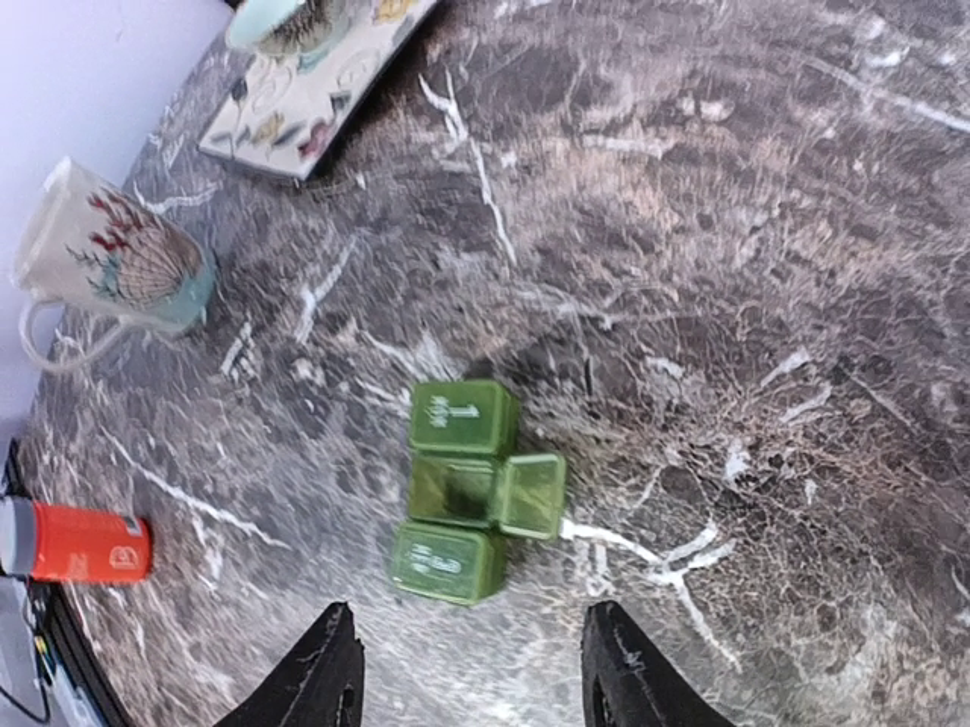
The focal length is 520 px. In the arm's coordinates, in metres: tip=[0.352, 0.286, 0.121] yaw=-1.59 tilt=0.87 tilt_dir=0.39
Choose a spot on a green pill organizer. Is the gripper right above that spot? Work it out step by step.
Green pill organizer: pixel (446, 564)
Going straight down, the gripper lands at: (593, 581)
Error right in the picture ≈ -0.050 m
Error up in the picture ≈ 0.009 m
Picture right, in the arm's axes = (cos(yaw), sin(yaw)) = (cos(-1.59), sin(-1.59)) = (-0.019, -1.000)
Picture up, in the arm's axes = (-sin(yaw), cos(yaw)) = (1.000, -0.019)
Move = error right × picture right + error up × picture up = -0.050 × (-0.019, -1.000) + 0.009 × (1.000, -0.019) = (0.010, 0.050) m
Target = tip + move = (0.352, 0.286) + (0.010, 0.050) = (0.362, 0.336) m
Length of the move = √(0.010² + 0.050²) = 0.051 m
Lined up (within 0.02 m)? 0.051 ≥ 0.02, so no
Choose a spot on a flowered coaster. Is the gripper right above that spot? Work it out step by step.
Flowered coaster: pixel (278, 121)
Going straight down, the gripper lands at: (593, 581)
Error right in the picture ≈ -0.211 m
Error up in the picture ≈ 0.318 m
Picture right, in the arm's axes = (cos(yaw), sin(yaw)) = (cos(-1.59), sin(-1.59)) = (-0.019, -1.000)
Picture up, in the arm's axes = (-sin(yaw), cos(yaw)) = (1.000, -0.019)
Move = error right × picture right + error up × picture up = -0.211 × (-0.019, -1.000) + 0.318 × (1.000, -0.019) = (0.322, 0.205) m
Target = tip + move = (0.352, 0.286) + (0.322, 0.205) = (0.674, 0.491) m
Length of the move = √(0.322² + 0.205²) = 0.382 m
Lined up (within 0.02 m)? 0.382 ≥ 0.02, so no
